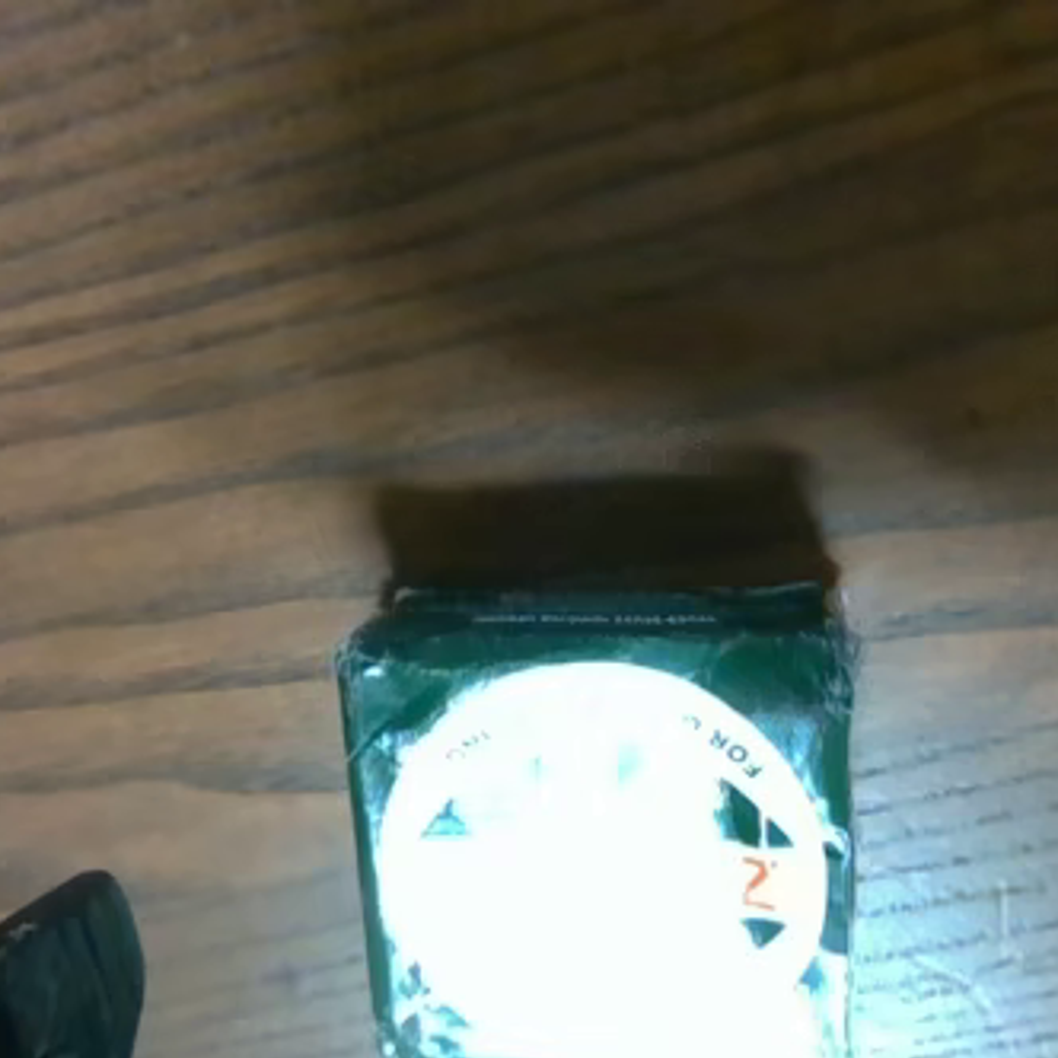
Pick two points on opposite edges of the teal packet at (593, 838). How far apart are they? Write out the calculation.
True size ≈ 6.0 cm
Opposite edges: (358, 838), (849, 838)
Size in pixels = 849 - 358 = 491 px
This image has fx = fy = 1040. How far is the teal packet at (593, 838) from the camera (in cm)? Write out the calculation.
Depth = focal length × true size / size in pixels = 1040 × 6.0 / 491 = 12.7 cm
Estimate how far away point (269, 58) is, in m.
0.14
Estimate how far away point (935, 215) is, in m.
0.13
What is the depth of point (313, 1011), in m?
0.17
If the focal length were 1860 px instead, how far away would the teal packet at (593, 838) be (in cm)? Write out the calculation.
Depth = focal length × true size / size in pixels = 1860 × 6.0 / 491 = 22.7 cm
